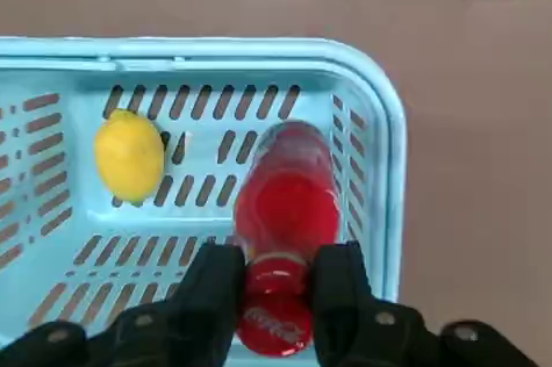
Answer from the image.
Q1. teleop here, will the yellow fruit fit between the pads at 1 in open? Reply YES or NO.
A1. NO

